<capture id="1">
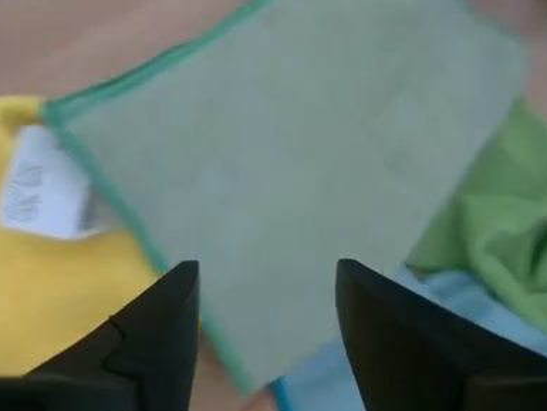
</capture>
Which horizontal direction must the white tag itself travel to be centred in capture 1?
right
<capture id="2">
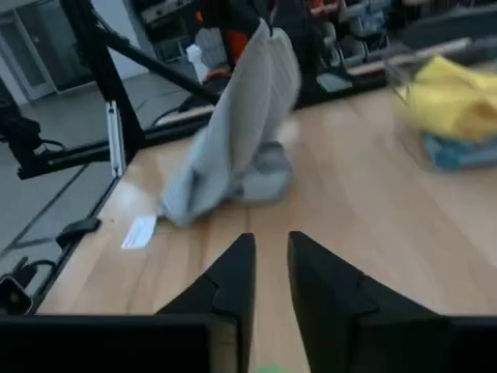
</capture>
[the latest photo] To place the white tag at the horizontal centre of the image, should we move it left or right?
right
